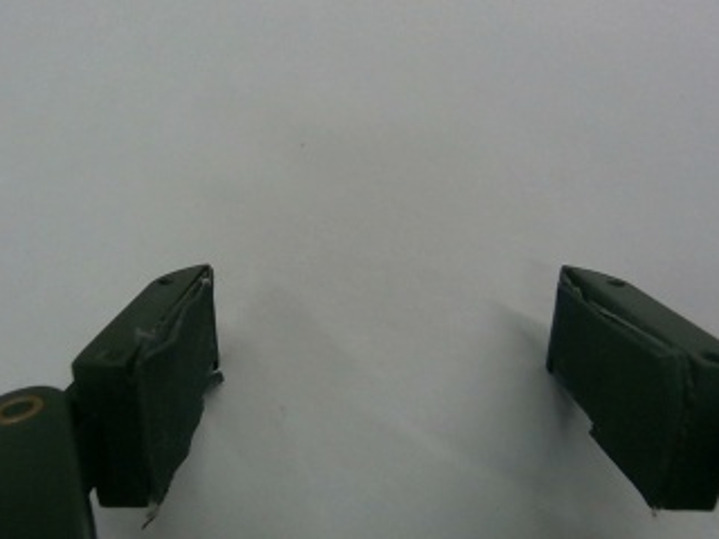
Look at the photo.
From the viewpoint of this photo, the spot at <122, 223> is 0.121 meters away.
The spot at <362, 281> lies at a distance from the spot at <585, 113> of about 0.093 meters.
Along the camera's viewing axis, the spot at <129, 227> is 0.121 meters out.
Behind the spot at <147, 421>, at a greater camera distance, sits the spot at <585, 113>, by 0.090 meters.
